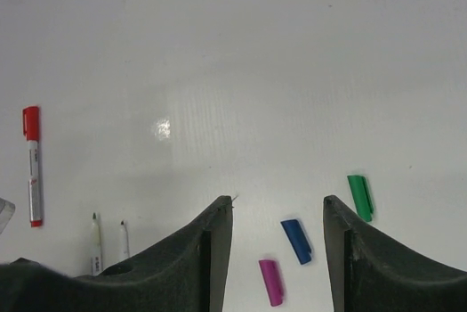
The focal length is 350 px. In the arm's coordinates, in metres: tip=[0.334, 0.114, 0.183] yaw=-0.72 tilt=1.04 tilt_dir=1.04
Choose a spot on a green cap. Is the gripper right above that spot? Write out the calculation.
Green cap: pixel (358, 183)
Where the gripper would land: (337, 205)
Error right in the picture ≈ 0.018 m
Error up in the picture ≈ 0.019 m
Picture right, in the arm's axes = (cos(yaw), sin(yaw)) = (cos(-0.72), sin(-0.72)) = (0.752, -0.659)
Picture up, in the arm's axes = (-sin(yaw), cos(yaw)) = (0.659, 0.752)
Move = error right × picture right + error up × picture up = 0.018 × (0.752, -0.659) + 0.019 × (0.659, 0.752) = (0.026, 0.002) m
Goal = tip + move = (0.334, 0.114) + (0.026, 0.002) = (0.360, 0.116) m
Distance to move = √(0.026² + 0.002²) = 0.026 m
Lined up (within 0.02 m)? 0.026 ≥ 0.02, so no
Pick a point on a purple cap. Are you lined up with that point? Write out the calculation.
Purple cap: pixel (269, 266)
Where the gripper would land: (337, 205)
Error right in the picture ≈ -0.062 m
Error up in the picture ≈ -0.054 m
Picture right, in the arm's axes = (cos(yaw), sin(yaw)) = (cos(-0.72), sin(-0.72)) = (0.752, -0.659)
Picture up, in the arm's axes = (-sin(yaw), cos(yaw)) = (0.659, 0.752)
Move = error right × picture right + error up × picture up = -0.062 × (0.752, -0.659) + (-0.054) × (0.659, 0.752) = (-0.082, 0.000) m
Goal = tip + move = (0.334, 0.114) + (-0.082, 0.000) = (0.252, 0.114) m
Distance to move = √((-0.082)² + 0.000²) = 0.082 m
Lined up (within 0.02 m)? 0.082 ≥ 0.02, so no
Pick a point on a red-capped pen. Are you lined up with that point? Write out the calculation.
Red-capped pen: pixel (31, 130)
Where the gripper would land: (337, 205)
Error right in the picture ≈ -0.354 m
Error up in the picture ≈ 0.088 m
Picture right, in the arm's axes = (cos(yaw), sin(yaw)) = (cos(-0.72), sin(-0.72)) = (0.752, -0.659)
Picture up, in the arm's axes = (-sin(yaw), cos(yaw)) = (0.659, 0.752)
Move = error right × picture right + error up × picture up = -0.354 × (0.752, -0.659) + 0.088 × (0.659, 0.752) = (-0.208, 0.299) m
Goal = tip + move = (0.334, 0.114) + (-0.208, 0.299) = (0.126, 0.413) m
Distance to move = √((-0.208)² + 0.299²) = 0.364 m
Lined up (within 0.02 m)? 0.364 ≥ 0.02, so no
